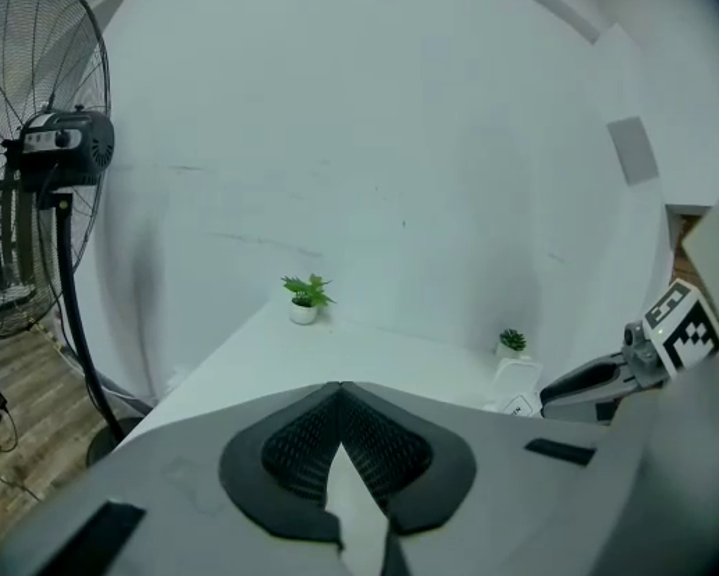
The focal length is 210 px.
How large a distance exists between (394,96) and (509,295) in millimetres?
541

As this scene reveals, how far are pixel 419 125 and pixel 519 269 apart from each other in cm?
41.4

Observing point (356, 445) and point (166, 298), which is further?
point (166, 298)

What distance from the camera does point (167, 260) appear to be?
417 millimetres

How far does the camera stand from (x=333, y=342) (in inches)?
15.04

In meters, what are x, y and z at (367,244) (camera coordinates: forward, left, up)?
(0.443, -0.019, 0.093)

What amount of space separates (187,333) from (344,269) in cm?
48.2

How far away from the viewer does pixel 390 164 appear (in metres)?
0.401

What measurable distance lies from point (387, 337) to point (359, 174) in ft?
1.168

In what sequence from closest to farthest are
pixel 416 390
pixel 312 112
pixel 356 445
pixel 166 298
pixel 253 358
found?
1. pixel 356 445
2. pixel 253 358
3. pixel 416 390
4. pixel 312 112
5. pixel 166 298

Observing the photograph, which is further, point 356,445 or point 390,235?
point 390,235

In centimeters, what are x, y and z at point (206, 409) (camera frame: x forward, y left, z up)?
(16.7, 15.5, -13.0)

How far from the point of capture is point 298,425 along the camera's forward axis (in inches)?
2.75

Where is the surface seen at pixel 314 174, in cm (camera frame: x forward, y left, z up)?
(39.7, 8.9, 23.7)

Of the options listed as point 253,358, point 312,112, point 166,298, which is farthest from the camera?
point 166,298

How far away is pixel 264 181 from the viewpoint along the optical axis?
0.392m

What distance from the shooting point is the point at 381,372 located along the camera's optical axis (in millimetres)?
342

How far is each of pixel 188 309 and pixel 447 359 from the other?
2.151 feet

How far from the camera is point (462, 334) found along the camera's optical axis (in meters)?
0.511

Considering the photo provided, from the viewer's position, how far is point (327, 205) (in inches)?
16.38

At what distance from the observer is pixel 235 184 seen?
1.269ft

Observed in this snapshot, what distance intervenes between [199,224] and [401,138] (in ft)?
1.637
